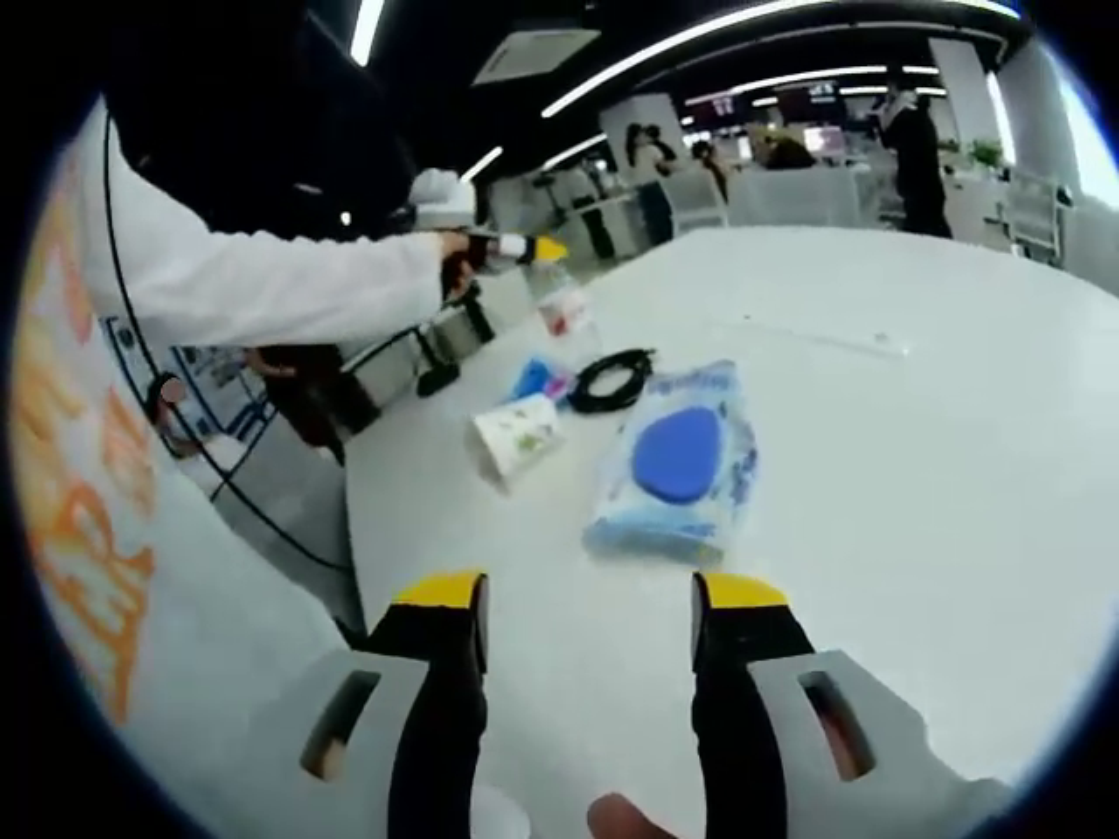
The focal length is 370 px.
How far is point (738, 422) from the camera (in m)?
0.306
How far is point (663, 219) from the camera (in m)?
3.159
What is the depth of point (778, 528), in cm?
22.1
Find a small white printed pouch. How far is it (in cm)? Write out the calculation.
Pixel: (520, 432)
Edge pixels: (482, 452), (560, 426)
Span in the image = √((560 - 482)² + (452 - 426)²) = 82 px
Real span ≈ 8.6 cm
Distance from the camera = focal length × real span / span in the image = 370 × 8.6 / 82 = 38.8 cm
